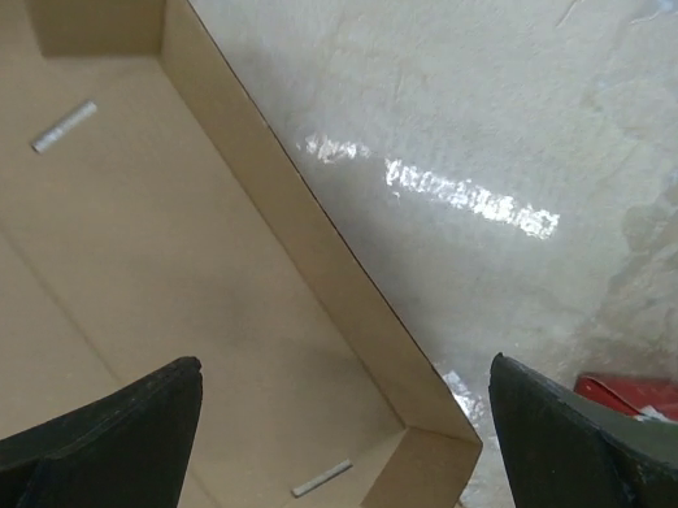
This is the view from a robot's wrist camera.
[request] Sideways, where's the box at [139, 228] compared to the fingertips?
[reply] left 8.1 cm
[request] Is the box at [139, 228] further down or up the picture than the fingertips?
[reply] up
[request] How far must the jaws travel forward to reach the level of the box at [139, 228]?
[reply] 7.0 cm
